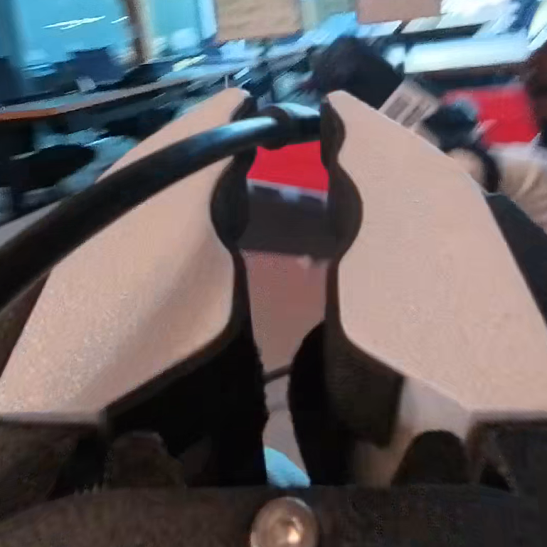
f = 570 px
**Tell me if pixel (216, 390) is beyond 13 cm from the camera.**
no

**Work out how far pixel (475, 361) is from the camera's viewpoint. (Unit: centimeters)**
7.2

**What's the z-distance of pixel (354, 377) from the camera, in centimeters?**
7.5

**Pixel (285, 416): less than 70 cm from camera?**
yes

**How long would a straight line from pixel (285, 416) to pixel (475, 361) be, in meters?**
0.263

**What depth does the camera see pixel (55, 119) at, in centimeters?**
238.5

